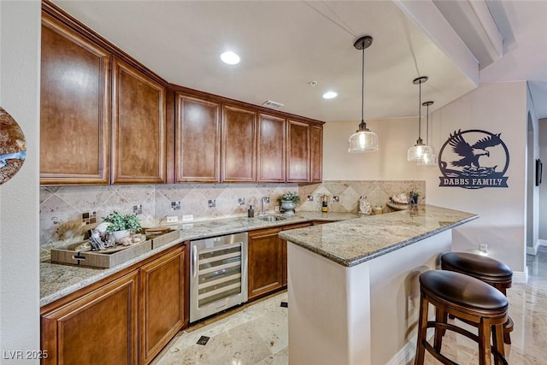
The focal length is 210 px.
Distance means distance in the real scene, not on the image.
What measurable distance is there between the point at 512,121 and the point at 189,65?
13.9ft

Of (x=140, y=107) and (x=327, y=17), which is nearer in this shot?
(x=327, y=17)

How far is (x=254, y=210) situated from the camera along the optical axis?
323 cm

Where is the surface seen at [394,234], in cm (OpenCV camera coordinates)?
(84, 36, 148)

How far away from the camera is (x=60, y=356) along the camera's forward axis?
1.03 m

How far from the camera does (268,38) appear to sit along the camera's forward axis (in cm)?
151

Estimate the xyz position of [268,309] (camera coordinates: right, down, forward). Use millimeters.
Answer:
(-53, 1437, 2412)

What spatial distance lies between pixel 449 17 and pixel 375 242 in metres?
1.98

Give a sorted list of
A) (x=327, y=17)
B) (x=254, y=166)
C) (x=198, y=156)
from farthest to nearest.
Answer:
(x=254, y=166)
(x=198, y=156)
(x=327, y=17)

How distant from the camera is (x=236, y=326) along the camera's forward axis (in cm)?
213

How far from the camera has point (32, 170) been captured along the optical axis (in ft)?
2.91

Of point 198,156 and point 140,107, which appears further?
point 198,156

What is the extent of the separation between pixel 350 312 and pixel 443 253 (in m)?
1.66

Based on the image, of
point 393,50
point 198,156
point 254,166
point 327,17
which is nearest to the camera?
point 327,17

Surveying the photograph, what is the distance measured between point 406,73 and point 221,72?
173 cm

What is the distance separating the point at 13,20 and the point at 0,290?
1.04m

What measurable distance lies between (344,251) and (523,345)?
2178 millimetres

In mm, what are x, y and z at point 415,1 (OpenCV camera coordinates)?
(893, -1138, 1342)

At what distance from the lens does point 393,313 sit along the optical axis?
159 cm

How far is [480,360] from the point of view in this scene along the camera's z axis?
1.22 metres

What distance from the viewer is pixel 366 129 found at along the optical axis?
180 cm

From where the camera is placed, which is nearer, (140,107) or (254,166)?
(140,107)

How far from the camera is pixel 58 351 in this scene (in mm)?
1018
